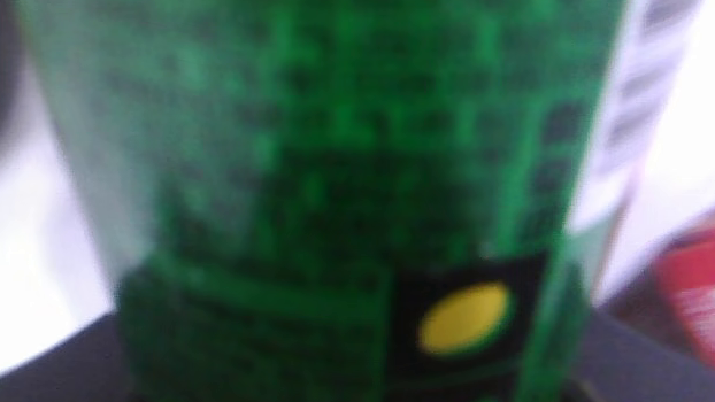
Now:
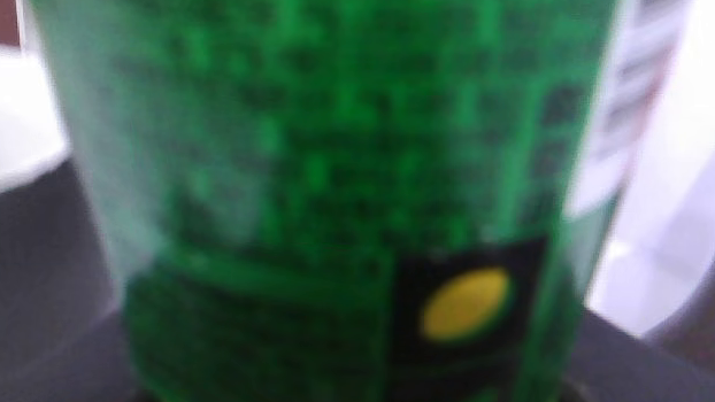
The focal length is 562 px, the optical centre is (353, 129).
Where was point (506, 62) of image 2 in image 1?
moved
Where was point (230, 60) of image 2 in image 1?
moved
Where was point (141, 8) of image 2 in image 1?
moved
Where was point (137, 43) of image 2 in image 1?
moved
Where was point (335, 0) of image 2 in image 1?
moved
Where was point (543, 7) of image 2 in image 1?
moved
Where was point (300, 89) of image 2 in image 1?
moved
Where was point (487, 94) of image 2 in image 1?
moved
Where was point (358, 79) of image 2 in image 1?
moved
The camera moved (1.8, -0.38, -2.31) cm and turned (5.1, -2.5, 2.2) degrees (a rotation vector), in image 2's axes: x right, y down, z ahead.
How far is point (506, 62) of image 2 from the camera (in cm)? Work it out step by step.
Match in image 1: it moved, so can't triangulate
Depth by eye ~ 4.4 cm
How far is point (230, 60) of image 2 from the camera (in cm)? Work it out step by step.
Match in image 1: it moved, so can't triangulate
Depth by eye ~ 4.4 cm
